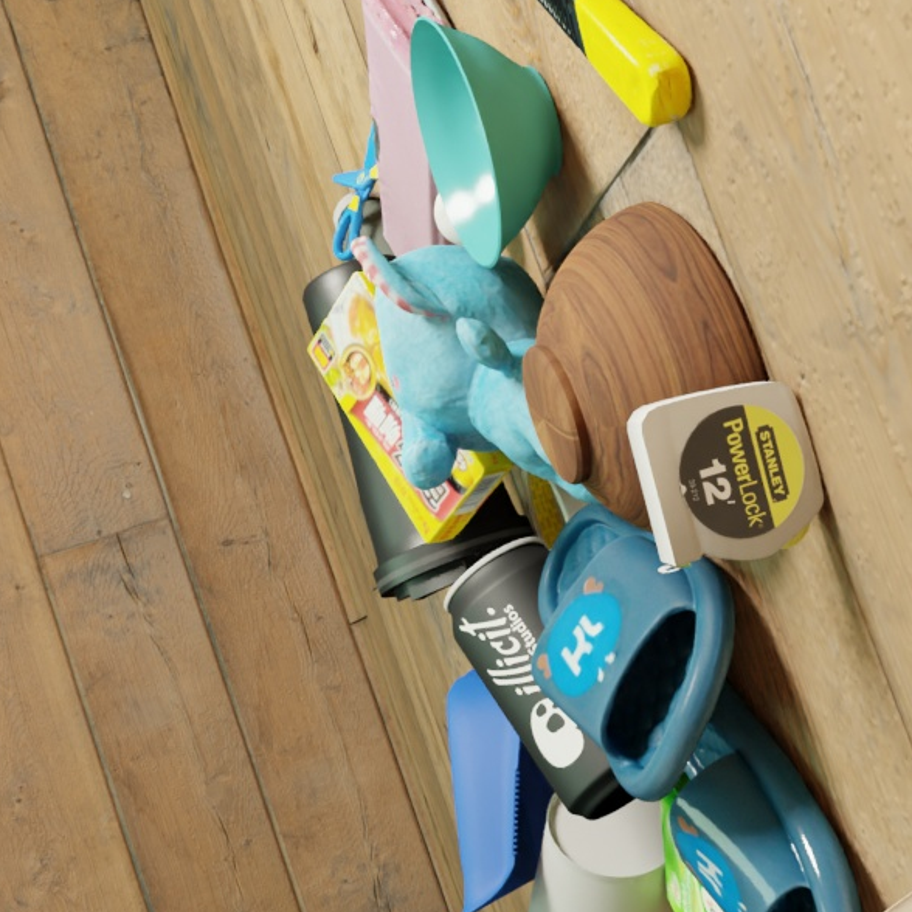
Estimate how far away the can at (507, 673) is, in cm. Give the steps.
Edge pixels: (502, 545), (595, 820)
Actual span across the view ≈ 16.3 cm
Apparent span = √((595 − 502)² + (820 − 545)²) = 290 px
Focal length ≈ 1420 px
Distance from the camera = focal length × actual span / apparent span = 1420 × 16.3 / 290 = 79.8 cm
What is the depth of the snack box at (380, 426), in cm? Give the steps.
Edge pixels: (324, 317), (476, 513)
Actual span across the view ≈ 14.7 cm
Apparent span = √((476 − 324)² + (513 − 317)²) = 248 px
Distance from the camera = focal length × actual span / apparent span = 1420 × 14.7 / 248 = 84.2 cm
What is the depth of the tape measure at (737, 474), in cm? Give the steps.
Edge pixels: (706, 389), (748, 562)
Actual span across the view ≈ 6.4 cm
Apparent span = √((748 − 706)² + (562 − 389)²) = 178 px
Distance from the camera = focal length × actual span / apparent span = 1420 × 6.4 / 178 = 51.1 cm
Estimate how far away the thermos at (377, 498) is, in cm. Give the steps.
Edge pixels: (303, 290), (480, 557)
Actual span across the view ≈ 20.8 cm
Apparent span = √((480 − 303)² + (557 − 290)²) = 320 px
Distance from the camera = focal length × actual span / apparent span = 1420 × 20.8 / 320 = 92.3 cm
